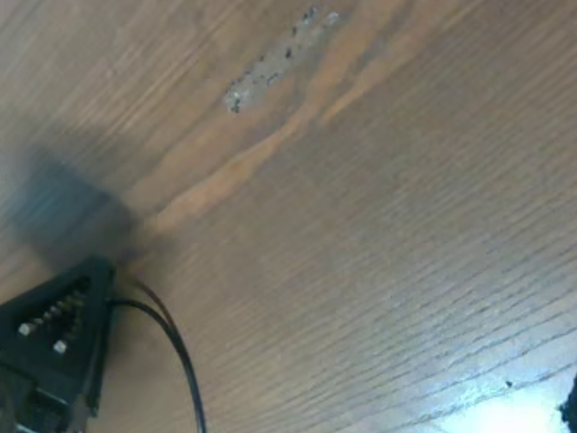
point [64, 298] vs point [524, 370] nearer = Point [524, 370]
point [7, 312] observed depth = 0.285 metres
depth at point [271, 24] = 0.308 metres
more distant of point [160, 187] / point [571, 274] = Point [160, 187]
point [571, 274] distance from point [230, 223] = 0.182 metres
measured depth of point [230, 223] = 0.331 metres
